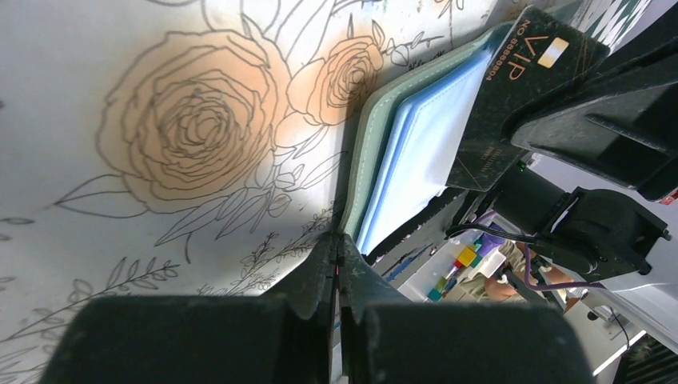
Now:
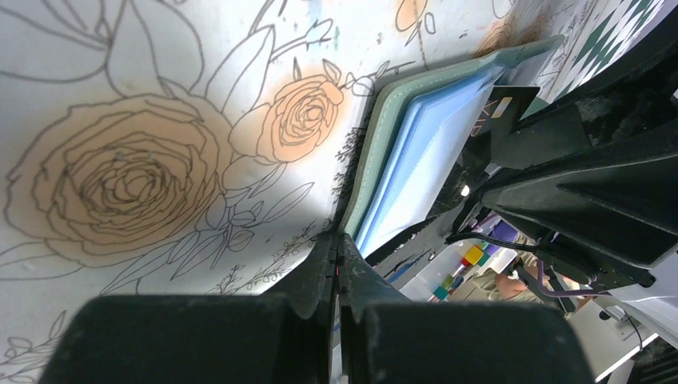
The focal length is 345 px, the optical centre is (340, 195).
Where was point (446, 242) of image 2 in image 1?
[447, 236]
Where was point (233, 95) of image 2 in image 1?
[297, 44]
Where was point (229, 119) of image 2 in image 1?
[290, 69]
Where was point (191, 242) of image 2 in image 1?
[239, 200]
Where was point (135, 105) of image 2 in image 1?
[219, 40]
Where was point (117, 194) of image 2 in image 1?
[188, 133]
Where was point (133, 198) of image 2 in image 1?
[201, 141]
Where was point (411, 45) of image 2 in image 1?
[443, 18]
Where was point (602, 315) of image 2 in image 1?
[590, 316]
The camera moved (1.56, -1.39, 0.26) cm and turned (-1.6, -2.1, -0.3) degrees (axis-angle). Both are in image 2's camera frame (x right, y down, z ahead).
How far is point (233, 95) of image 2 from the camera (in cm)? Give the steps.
Match in image 1: (297, 44)
Lens distortion: small
Without the rotation = (297, 44) rotated by (1.6, 2.1, 0.3) degrees = (310, 33)
Shift in x = 310 - 233 = 77 px
Pixels from centre = 310 - 340 = -30 px
Depth = (focal length * move right - pixels from centre * move ahead) / shift = (345 * 1.56 - (-30) * 0.26) / 77 = (538.2 - (-7.8)) / 77 = 546 / 77 = 7.1 cm
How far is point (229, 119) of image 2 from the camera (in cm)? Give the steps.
Match in image 1: (290, 69)
Lens distortion: small
Without the rotation = (290, 69) rotated by (1.6, 2.1, 0.3) degrees = (303, 58)
Shift in x = 303 - 229 = 74 px
Pixels from centre = 303 - 340 = -37 px
Depth = (focal length * move right - pixels from centre * move ahead) / shift = (345 * 1.56 - (-37) * 0.26) / 74 = (538.2 - (-9.62)) / 74 = 547.82 / 74 = 7.4 cm
